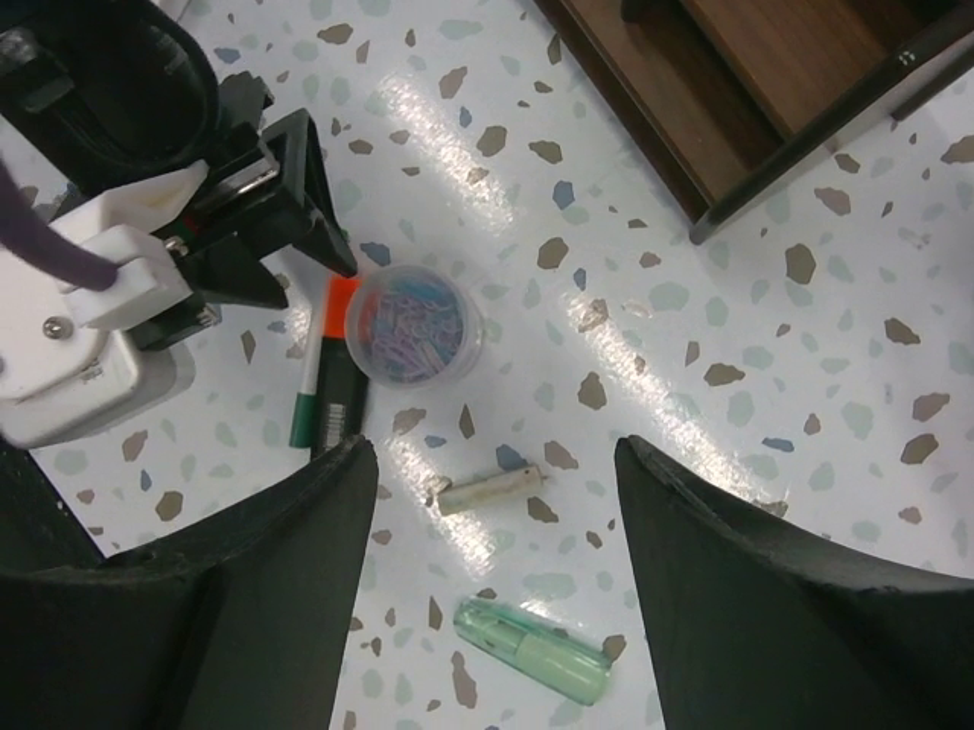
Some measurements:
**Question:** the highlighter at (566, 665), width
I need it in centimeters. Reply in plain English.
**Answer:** Width-wise, the highlighter at (566, 665) comes in at 2.6 centimetres.

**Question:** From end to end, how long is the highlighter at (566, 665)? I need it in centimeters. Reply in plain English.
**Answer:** Lengthwise, the highlighter at (566, 665) comes in at around 8.5 centimetres.

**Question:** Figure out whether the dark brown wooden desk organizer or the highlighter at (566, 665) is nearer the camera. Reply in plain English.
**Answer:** Of the highlighter at (566, 665) and the dark brown wooden desk organizer, the lower depth value goes to the dark brown wooden desk organizer.

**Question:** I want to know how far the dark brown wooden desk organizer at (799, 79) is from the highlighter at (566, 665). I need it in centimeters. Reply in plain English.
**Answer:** In the real scene, the dark brown wooden desk organizer at (799, 79) and the highlighter at (566, 665) are separated by 28.7 centimetres, point to point.

